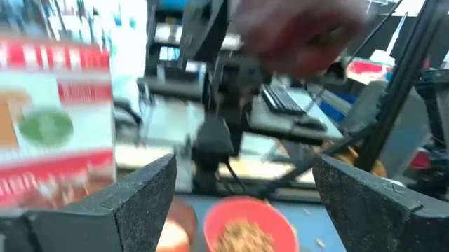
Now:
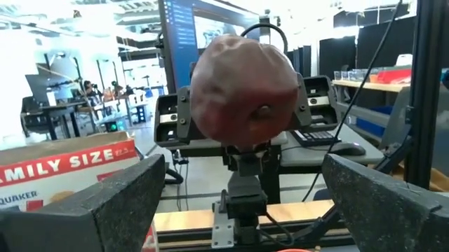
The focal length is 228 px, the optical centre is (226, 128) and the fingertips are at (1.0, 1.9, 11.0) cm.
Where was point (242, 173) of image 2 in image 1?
[221, 115]
